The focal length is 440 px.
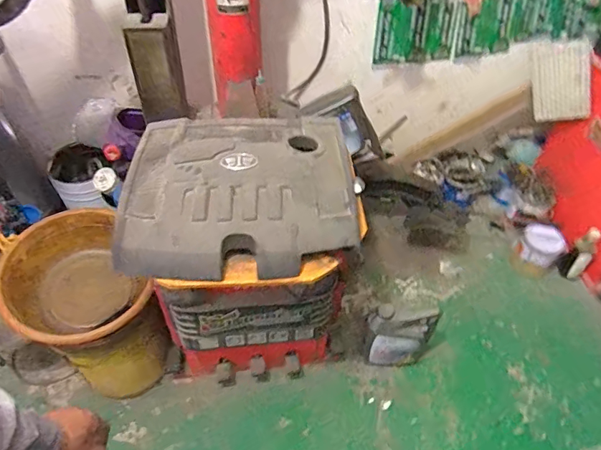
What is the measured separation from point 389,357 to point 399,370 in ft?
0.309

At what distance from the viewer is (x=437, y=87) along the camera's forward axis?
1.894 metres

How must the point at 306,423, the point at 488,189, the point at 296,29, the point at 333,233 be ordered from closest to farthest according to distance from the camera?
the point at 333,233
the point at 306,423
the point at 296,29
the point at 488,189

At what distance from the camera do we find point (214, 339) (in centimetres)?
124.1

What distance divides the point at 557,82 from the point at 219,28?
1.259 meters

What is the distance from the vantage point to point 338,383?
146.9cm

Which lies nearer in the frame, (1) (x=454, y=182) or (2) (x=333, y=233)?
(2) (x=333, y=233)

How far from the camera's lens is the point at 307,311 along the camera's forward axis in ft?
3.889

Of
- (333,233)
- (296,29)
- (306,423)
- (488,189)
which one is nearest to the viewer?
(333,233)

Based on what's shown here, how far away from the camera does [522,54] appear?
1712 mm

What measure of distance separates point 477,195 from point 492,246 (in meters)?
0.259

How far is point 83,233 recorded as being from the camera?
1.327 meters

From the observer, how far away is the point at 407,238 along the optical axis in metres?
1.820

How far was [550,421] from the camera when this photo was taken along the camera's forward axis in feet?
4.733

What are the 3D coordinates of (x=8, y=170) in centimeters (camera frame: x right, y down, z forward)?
(-103.9, -19.2, 157.8)

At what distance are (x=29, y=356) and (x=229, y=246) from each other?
1.089m

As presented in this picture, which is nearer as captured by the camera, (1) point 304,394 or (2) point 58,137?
(1) point 304,394

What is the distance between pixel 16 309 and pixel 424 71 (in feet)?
5.496

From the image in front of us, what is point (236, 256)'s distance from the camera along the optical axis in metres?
0.909

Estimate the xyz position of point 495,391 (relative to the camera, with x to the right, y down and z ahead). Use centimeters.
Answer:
(66.3, 56.6, 150.6)

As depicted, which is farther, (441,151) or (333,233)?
(441,151)

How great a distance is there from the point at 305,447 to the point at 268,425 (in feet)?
0.429

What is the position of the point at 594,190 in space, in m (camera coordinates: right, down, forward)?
(1.131, -0.134, 1.709)
